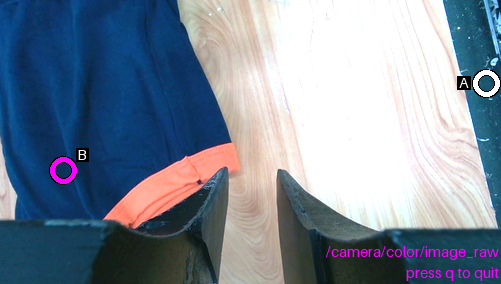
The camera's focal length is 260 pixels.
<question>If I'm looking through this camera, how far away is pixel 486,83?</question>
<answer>18.4 cm from the camera.</answer>
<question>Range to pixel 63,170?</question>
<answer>That's 19.9 cm.</answer>
